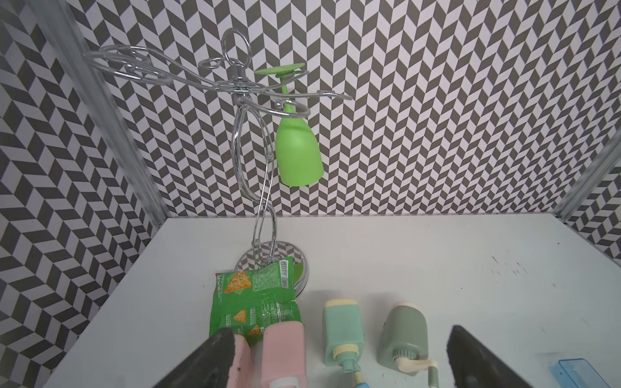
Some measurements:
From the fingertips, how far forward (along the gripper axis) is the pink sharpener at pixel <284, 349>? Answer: Measured along the approach axis, the fingertips are short of the pink sharpener at pixel <284, 349> by 10.4 cm.
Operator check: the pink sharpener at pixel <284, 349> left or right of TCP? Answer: Measured against the claw, the pink sharpener at pixel <284, 349> lies left.
